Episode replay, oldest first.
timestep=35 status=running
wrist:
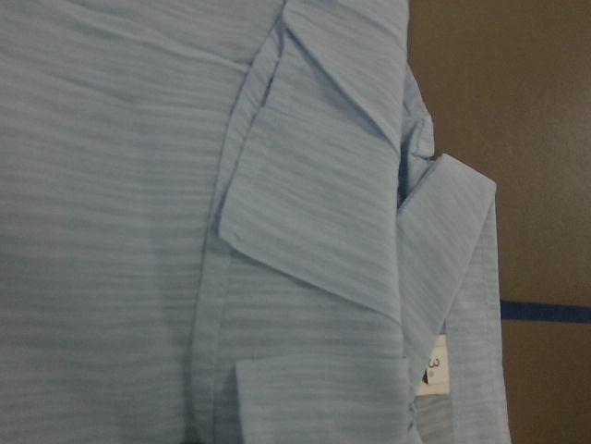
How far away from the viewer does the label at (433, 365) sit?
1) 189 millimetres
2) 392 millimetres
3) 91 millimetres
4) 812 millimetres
1
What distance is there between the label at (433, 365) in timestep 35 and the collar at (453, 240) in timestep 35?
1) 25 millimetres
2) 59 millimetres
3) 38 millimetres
2
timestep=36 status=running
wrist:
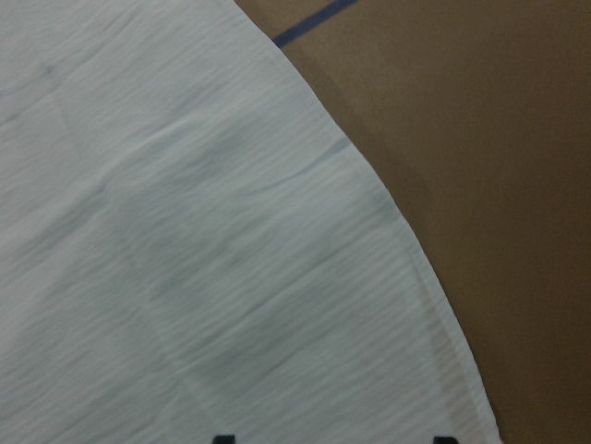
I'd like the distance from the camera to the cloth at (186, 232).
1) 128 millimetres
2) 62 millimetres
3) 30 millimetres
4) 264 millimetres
4
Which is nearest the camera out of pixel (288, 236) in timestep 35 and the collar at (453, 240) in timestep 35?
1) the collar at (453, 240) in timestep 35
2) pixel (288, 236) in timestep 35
2
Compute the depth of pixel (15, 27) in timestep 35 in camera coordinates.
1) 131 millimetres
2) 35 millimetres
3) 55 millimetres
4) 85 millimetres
1
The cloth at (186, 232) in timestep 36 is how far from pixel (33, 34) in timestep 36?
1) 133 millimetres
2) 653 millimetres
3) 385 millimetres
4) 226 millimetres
4
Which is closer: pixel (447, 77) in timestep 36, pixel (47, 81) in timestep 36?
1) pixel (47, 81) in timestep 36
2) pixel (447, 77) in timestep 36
2
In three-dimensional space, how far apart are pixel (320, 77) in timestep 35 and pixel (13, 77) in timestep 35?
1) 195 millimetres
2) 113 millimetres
2
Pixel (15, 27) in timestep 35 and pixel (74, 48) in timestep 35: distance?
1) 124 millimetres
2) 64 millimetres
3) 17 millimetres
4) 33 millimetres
3
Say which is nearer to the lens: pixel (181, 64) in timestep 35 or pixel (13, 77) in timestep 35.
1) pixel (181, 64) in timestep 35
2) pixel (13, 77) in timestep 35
2
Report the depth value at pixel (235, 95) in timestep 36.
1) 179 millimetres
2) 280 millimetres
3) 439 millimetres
2
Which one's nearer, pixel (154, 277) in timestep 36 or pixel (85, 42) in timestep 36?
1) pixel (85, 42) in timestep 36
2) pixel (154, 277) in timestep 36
2
